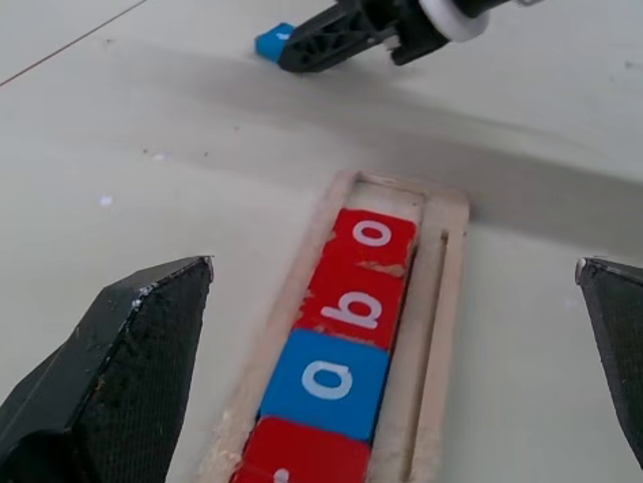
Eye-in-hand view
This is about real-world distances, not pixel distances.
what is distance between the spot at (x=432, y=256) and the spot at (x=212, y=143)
11.3cm
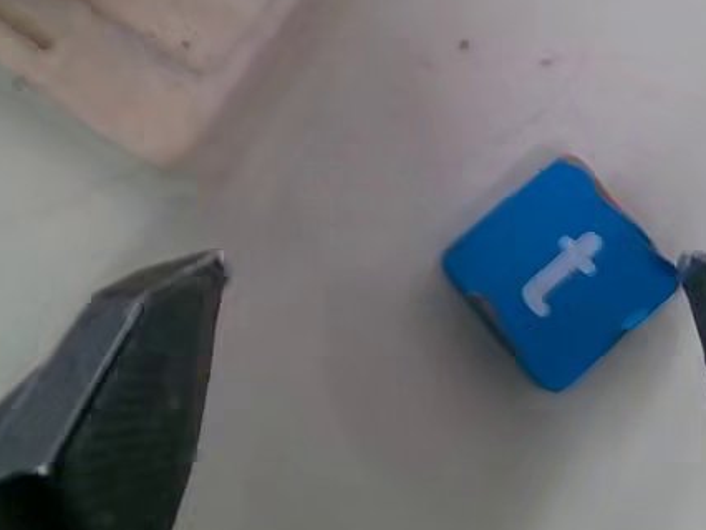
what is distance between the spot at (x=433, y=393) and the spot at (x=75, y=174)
7.4cm
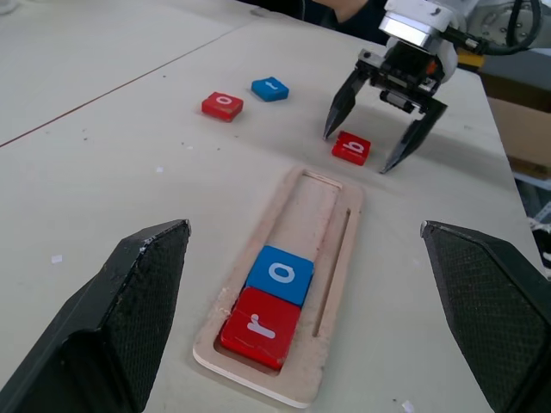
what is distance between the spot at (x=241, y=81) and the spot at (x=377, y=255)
24.7cm
